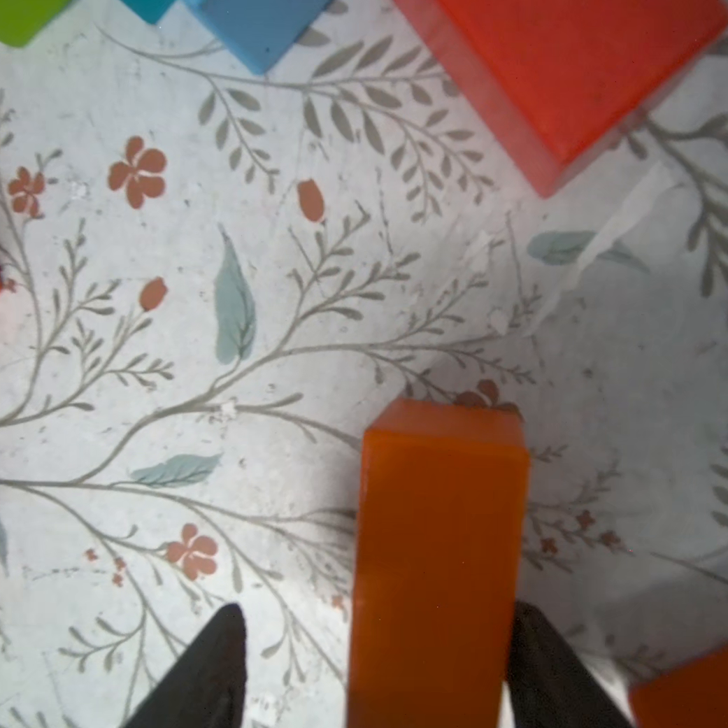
Shift the hand to face the orange brick at (x=438, y=571): how much over and up or down, in cm? A rough figure will do. Write numbers in words.
Right: one centimetre / up: two centimetres.
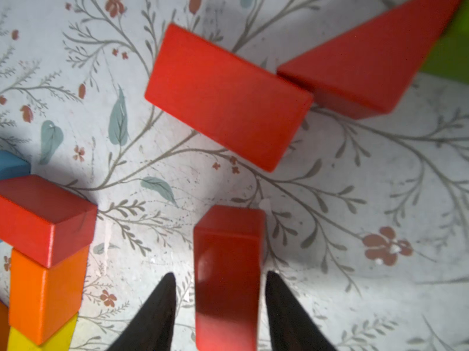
Shift the hand to face the red brick at (x=225, y=96): how much over and up or down, in cm? A rough figure will do. Write numbers in words.
Left: zero centimetres / up: eight centimetres.
